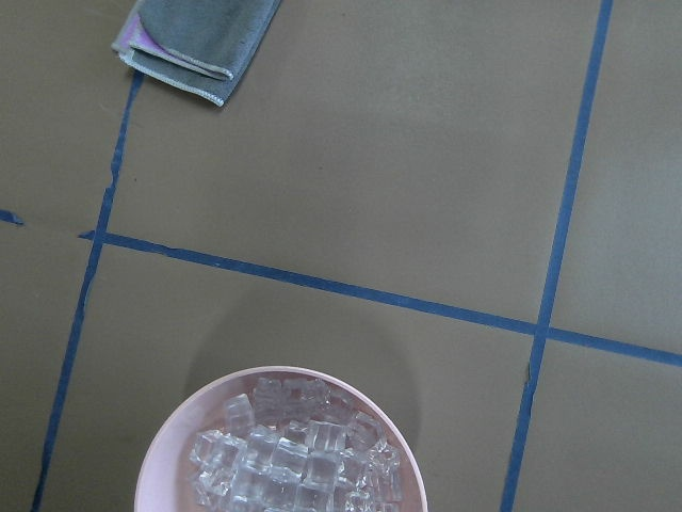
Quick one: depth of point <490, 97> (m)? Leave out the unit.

0.44

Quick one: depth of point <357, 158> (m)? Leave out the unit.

0.44

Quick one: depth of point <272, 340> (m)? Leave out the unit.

0.44

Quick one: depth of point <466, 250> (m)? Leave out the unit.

0.43

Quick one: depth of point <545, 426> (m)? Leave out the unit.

0.42

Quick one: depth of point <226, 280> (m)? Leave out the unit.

0.44

